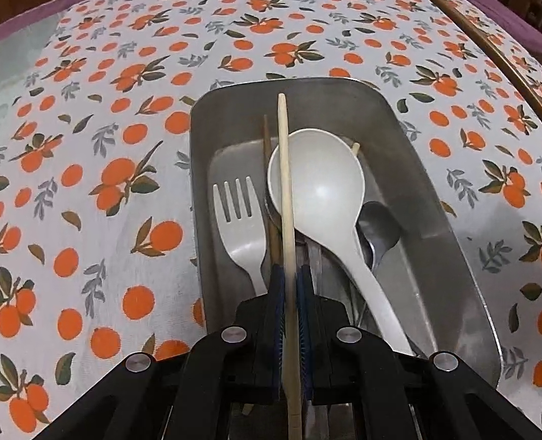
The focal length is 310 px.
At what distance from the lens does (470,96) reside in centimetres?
27.4

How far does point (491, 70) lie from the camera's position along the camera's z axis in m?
0.31

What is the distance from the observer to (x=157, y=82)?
26.3 cm

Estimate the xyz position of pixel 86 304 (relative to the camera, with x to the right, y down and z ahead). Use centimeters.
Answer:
(-11.6, 5.5, 16.6)

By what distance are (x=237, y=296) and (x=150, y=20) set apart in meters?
0.38

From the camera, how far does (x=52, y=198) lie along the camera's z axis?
0.657ft

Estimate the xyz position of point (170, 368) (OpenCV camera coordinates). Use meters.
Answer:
(-0.028, 0.040, 0.074)

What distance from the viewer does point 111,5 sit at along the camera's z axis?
37.6 cm

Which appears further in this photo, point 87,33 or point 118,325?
point 87,33

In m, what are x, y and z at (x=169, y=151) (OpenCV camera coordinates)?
(-0.077, -0.050, 0.222)

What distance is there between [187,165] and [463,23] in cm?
19.1

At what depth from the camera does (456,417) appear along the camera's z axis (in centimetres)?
4.8

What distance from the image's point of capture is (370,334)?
0.262 feet

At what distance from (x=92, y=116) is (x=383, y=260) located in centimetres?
27.3

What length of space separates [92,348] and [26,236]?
105mm

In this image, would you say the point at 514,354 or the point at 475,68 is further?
the point at 475,68

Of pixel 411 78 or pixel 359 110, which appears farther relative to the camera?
pixel 411 78

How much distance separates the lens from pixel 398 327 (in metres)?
0.14

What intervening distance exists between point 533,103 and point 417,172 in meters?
0.09

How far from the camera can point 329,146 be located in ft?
0.56

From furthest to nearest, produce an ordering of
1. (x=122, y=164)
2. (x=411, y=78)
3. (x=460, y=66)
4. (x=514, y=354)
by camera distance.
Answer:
(x=460, y=66), (x=411, y=78), (x=122, y=164), (x=514, y=354)

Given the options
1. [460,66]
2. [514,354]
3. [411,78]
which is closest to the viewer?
[514,354]

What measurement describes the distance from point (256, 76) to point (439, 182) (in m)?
0.19
